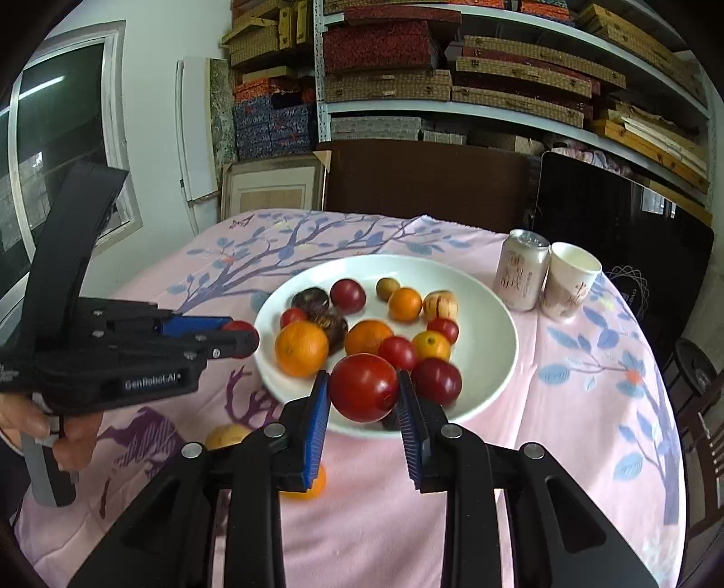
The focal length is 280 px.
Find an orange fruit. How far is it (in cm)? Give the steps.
Location: (302, 343)
Endpoints: (299, 321), (304, 377)
Size in the image = √((304 - 299)² + (377 - 321)²) = 56 px
Actual size ≈ 4.7 cm
Distance = focal length · actual size / size in the image = 280 · 4.7 / 56 = 23.5 cm
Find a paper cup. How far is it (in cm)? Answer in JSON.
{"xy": [574, 270], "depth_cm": 24.1}
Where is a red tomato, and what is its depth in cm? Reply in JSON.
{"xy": [363, 386], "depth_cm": 11.0}
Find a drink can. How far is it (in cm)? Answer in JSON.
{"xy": [524, 262], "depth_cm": 27.8}
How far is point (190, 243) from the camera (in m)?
0.514
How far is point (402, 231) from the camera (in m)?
0.487
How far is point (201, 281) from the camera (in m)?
0.395
